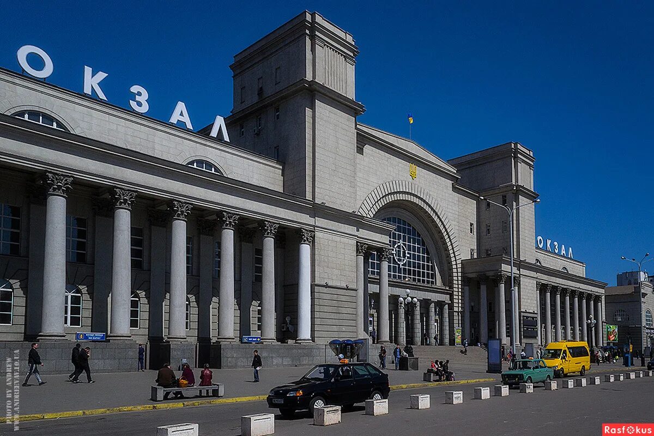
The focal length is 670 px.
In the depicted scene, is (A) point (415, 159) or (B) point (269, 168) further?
(A) point (415, 159)

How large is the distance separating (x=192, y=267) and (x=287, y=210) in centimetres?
730

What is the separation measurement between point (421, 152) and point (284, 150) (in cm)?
2320

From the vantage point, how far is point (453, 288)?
71.6 metres

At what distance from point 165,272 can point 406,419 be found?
1026 inches

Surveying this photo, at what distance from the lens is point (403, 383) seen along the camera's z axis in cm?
3369

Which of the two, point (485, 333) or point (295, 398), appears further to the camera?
point (485, 333)

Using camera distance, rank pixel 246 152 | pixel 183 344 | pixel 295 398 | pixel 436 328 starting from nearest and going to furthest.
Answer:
pixel 295 398, pixel 183 344, pixel 246 152, pixel 436 328

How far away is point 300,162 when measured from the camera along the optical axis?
47.9 m

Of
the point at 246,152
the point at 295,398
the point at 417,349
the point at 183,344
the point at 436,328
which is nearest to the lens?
the point at 295,398

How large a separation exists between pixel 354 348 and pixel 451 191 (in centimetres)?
3458

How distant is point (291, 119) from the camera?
49.0m

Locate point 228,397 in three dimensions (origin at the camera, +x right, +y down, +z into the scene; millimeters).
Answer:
(-3674, 6706, 25031)

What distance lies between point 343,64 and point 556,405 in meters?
35.3

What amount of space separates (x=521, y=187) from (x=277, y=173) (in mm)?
39178

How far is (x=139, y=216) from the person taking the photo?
40.3m

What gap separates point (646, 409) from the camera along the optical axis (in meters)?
20.9

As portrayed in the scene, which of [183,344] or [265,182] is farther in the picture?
[265,182]

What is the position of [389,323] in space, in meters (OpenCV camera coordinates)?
(6.06, 10.16, 64.56)

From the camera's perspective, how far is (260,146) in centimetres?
5153

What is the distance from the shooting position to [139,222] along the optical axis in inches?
1583

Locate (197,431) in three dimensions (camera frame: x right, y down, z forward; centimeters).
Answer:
(-262, 432, 1357)

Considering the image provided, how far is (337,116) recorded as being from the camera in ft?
166
